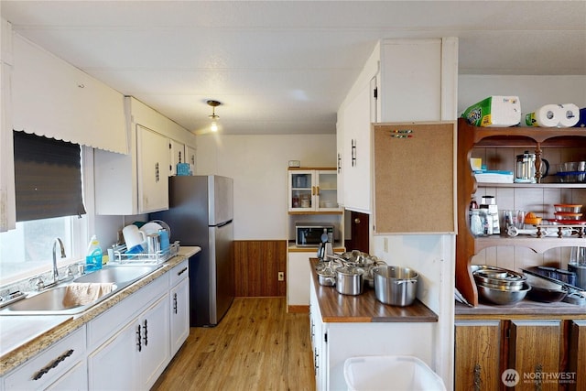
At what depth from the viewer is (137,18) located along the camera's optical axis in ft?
4.09

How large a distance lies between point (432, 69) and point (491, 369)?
1.70 meters

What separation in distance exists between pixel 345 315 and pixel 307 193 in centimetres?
214

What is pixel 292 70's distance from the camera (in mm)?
1811

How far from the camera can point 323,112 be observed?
110 inches

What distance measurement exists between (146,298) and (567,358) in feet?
8.74

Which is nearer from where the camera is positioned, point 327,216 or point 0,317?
point 0,317

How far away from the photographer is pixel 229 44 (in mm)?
1464

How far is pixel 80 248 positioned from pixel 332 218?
2784 mm

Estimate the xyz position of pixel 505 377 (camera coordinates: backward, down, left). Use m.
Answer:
(-1.48, 1.02, -1.19)

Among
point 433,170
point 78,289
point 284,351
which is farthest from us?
point 284,351

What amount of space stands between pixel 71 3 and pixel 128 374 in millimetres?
2070

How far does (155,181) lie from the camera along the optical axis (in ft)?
8.61

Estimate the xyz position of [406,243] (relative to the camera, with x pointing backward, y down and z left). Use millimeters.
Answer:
(-1861, 336, -797)

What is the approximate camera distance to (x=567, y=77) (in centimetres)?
186

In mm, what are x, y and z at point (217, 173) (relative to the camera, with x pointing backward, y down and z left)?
(-3898, -325, 1116)

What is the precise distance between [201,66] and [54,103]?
0.88 metres

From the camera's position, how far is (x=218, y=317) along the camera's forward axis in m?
3.03

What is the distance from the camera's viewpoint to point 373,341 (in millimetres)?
1515

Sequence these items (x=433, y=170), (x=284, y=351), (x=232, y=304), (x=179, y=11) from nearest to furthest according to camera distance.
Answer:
(x=179, y=11), (x=433, y=170), (x=284, y=351), (x=232, y=304)

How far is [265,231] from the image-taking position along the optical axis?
3852mm

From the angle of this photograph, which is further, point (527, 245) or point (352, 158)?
point (352, 158)

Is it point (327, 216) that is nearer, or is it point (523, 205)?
point (523, 205)
